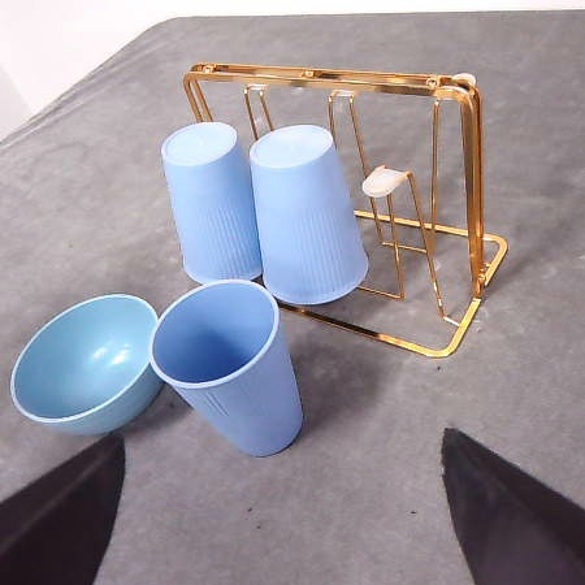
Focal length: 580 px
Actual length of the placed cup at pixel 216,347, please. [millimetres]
116 millimeters
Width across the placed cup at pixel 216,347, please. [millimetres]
73 millimeters
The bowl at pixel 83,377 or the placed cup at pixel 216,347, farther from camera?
The bowl
